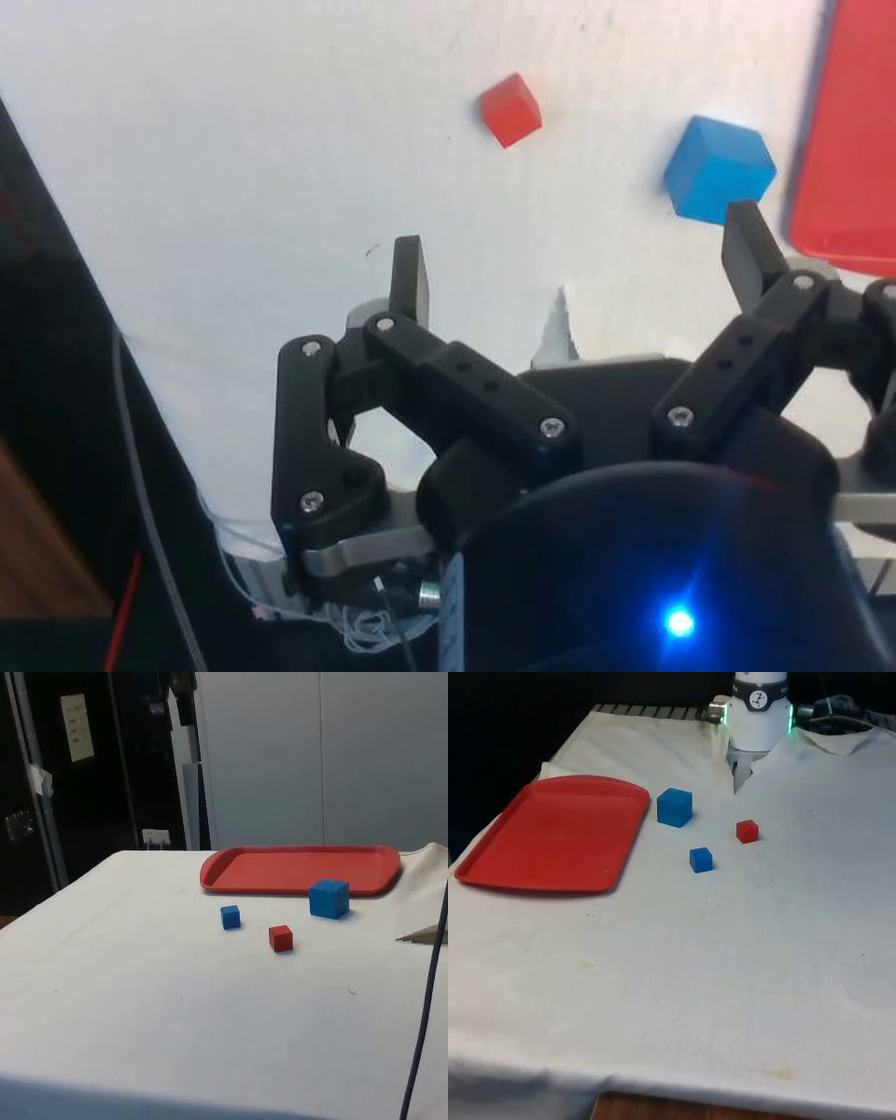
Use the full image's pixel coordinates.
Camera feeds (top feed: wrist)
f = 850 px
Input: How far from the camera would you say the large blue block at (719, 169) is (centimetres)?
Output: 54.5 centimetres.
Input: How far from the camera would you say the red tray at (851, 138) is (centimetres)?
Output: 58.5 centimetres.
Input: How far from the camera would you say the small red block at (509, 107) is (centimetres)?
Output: 54.1 centimetres.
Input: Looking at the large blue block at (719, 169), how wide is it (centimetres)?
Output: 7.3 centimetres.
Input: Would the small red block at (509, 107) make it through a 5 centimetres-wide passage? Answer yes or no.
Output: Yes.
